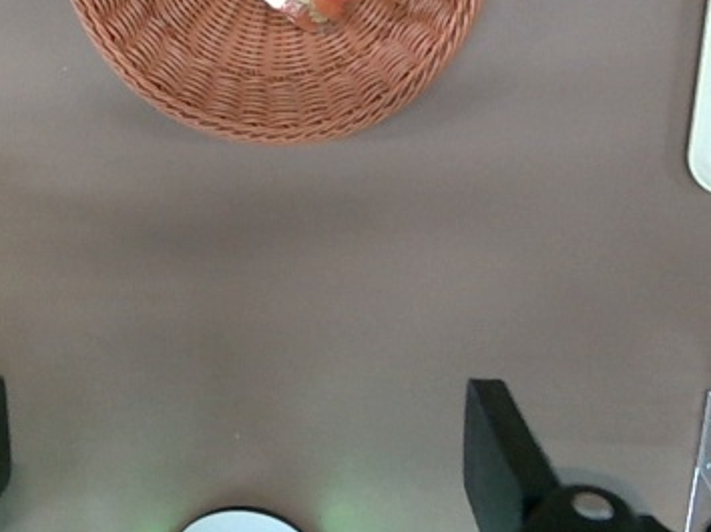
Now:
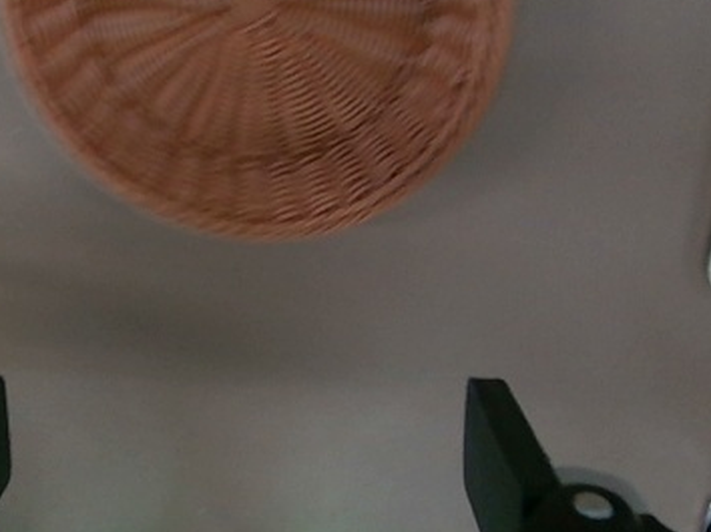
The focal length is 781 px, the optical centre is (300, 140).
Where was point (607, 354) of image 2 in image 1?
[604, 251]
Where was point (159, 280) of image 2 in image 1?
[195, 203]
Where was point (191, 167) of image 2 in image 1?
[225, 87]
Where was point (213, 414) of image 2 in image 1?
[247, 334]
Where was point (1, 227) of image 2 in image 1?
[50, 161]
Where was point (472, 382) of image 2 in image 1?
on the gripper
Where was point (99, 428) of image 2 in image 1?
[140, 356]
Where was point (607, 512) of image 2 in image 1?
on the gripper
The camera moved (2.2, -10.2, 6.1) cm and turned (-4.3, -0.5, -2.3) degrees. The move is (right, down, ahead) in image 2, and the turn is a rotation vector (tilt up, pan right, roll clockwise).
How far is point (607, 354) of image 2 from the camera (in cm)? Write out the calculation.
In image 1: (604, 251)
Lens distortion: small
Corrected for the turn = (604, 251) rotated by (4.3, 0.5, 2.3) degrees = (606, 204)
Disparity in y = 204 - 354 = -150 px
Pixels from centre = 204 - 140 = 64 px
Depth = (focal length * move down - pixels from centre * move ahead) / disparity = (781 * (-10.2) - 64 * 6.1) / (-150) = (-7966.2 - 390.4) / (-150) = -8356.6 / (-150) = 55.7 cm
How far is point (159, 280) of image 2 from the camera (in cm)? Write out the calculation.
In image 1: (195, 203)
Lens distortion: small
Corrected for the turn = (195, 203) rotated by (4.3, 0.5, 2.3) degrees = (201, 140)
Disparity in y = 140 - 280 = -140 px
Pixels from centre = 140 - 140 = 0 px
Depth = (focal length * move down - pixels from centre * move ahead) / disparity = (781 * (-10.2) - 0 * 6.1) / (-140) = (-7966.2 - 0) / (-140) = -7966.2 / (-140) = 56.9 cm
